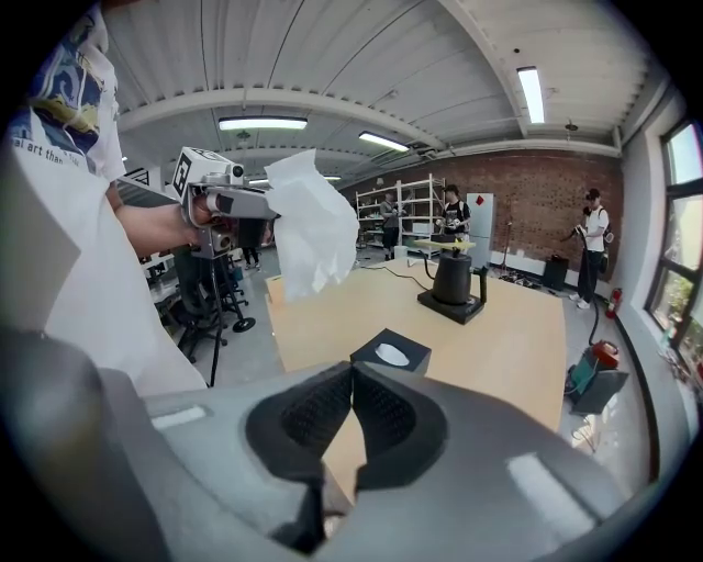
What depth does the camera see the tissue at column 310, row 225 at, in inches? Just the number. 6.3
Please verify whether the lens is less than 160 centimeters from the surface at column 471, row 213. no
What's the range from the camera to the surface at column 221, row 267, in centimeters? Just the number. 170.1
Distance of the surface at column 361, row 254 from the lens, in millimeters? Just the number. 4640
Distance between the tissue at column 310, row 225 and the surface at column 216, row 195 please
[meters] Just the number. 0.127
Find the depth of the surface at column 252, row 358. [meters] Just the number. 1.292
